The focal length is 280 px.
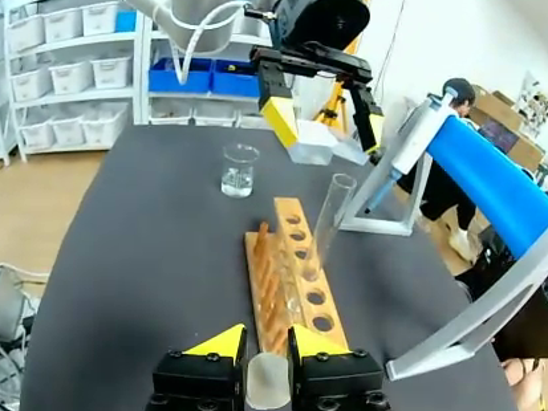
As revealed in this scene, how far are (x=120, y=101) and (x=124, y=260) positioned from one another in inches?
79.58

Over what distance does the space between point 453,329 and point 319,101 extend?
2.49 m

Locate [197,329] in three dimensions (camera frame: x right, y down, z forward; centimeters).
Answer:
(-9.2, 14.7, 30.3)

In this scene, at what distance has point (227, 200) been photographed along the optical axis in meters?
0.51

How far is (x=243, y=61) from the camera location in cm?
213.4

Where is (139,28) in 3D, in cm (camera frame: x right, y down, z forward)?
(-83.7, -114.7, 137.2)

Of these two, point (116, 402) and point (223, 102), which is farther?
point (223, 102)

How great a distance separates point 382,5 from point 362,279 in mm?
2580

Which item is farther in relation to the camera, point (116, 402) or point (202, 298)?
point (202, 298)

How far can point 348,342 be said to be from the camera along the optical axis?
322mm

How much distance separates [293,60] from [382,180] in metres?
0.26

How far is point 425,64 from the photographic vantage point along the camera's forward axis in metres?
2.33

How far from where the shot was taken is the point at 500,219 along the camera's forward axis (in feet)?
0.75

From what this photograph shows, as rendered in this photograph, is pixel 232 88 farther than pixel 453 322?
Yes

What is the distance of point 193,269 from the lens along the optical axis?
14.71 inches

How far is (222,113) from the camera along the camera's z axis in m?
2.12

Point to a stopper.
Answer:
(267, 381)

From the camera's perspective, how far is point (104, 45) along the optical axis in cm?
171.4
